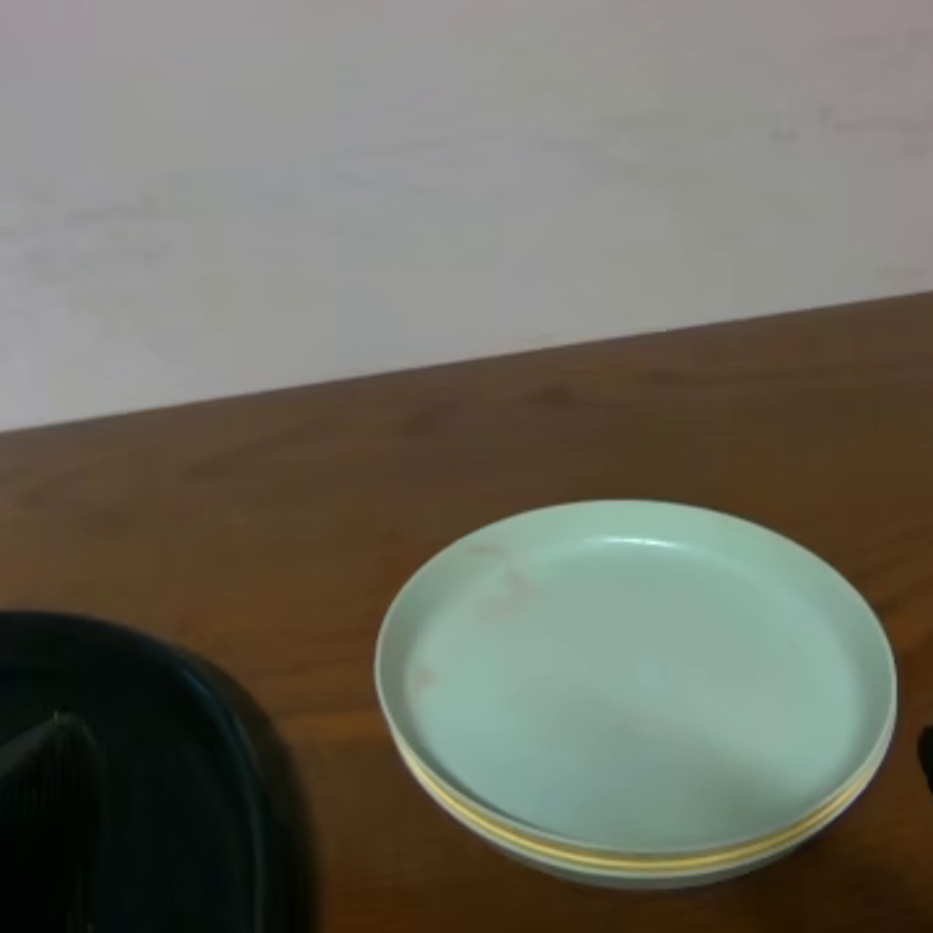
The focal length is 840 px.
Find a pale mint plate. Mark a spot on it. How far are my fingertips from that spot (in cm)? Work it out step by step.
Where the fingertips would meet: pixel (490, 772), depth ≈ 9.5 cm
Pale mint plate: pixel (636, 672), depth ≈ 33.3 cm
Ahead = object depth - fingertip depth = 33.3 - 9.5 = 23.8 cm
Right of the fingertips ≈ 5.7 cm
Down from the fingertips ≈ 4.8 cm
Straight-line distance = √(ahead² + right² + down²) = √(23.8² + 5.7² + 4.8²) = 24.9 cm
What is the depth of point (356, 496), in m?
0.48
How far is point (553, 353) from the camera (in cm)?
62.2
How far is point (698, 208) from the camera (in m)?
0.59
